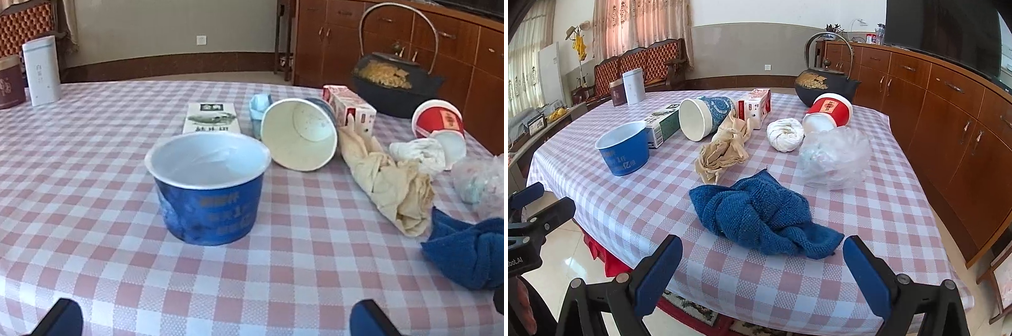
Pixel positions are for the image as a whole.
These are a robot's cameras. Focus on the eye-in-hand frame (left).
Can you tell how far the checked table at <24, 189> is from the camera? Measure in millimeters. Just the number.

273

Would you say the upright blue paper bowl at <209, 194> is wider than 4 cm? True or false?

true

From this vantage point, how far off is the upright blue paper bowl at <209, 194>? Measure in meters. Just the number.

0.181

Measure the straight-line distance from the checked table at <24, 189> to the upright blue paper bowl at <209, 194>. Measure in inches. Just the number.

8.1

